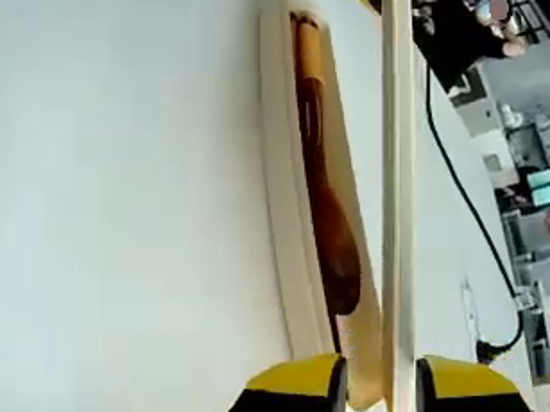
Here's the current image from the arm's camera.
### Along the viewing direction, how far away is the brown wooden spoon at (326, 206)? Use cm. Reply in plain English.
Measured from the camera, the brown wooden spoon at (326, 206) is 18.4 centimetres away.

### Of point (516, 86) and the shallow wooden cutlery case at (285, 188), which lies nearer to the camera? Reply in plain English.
Measured from the camera, the closer of point (516, 86) and the shallow wooden cutlery case at (285, 188) is the shallow wooden cutlery case at (285, 188).

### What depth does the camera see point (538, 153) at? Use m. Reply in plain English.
Point (538, 153) appears at a camera distance of 3.781 metres.

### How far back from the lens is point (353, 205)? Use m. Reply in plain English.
Relative to the camera, point (353, 205) sits at a depth of 0.198 metres.

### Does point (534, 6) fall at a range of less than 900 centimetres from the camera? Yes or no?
Yes.

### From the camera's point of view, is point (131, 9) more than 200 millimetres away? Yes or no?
No.

